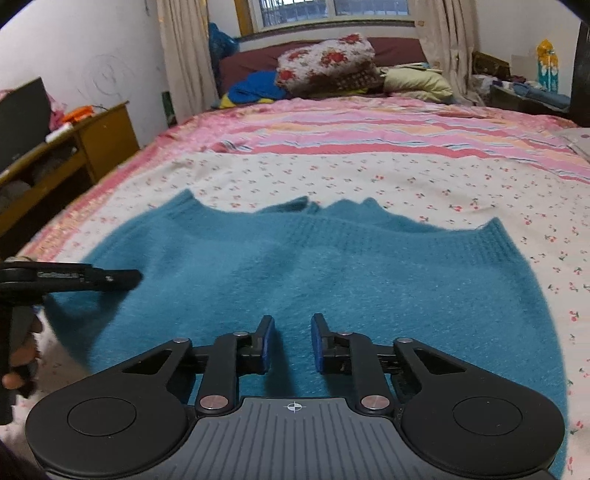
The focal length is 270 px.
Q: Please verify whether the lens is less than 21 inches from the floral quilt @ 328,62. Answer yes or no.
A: no
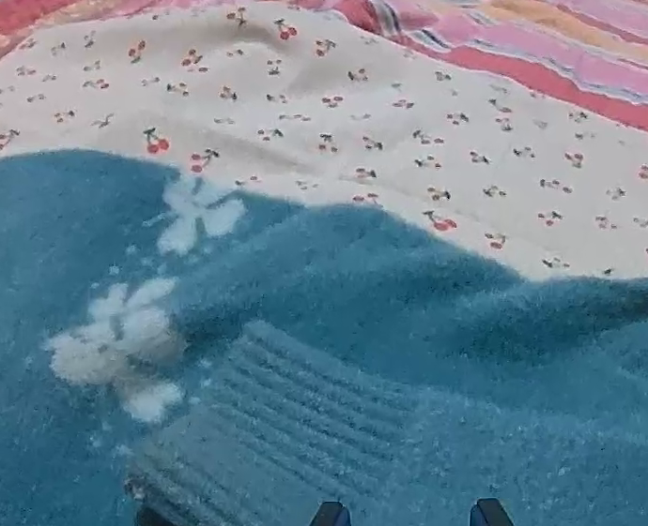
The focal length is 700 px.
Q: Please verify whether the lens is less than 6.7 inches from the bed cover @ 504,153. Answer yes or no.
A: no
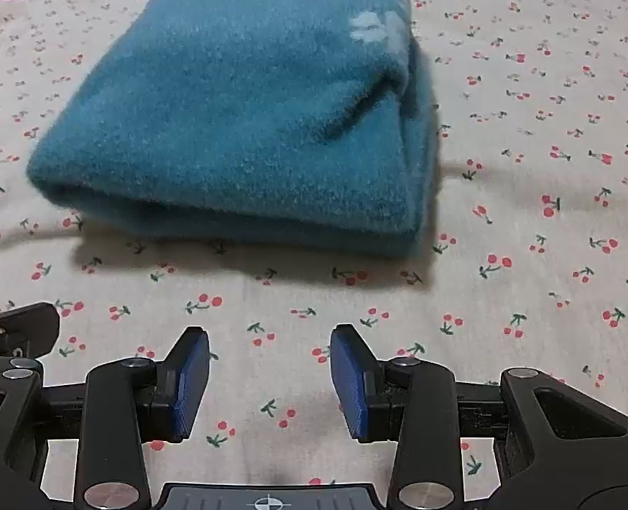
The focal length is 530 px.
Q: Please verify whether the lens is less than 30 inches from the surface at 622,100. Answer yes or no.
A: yes
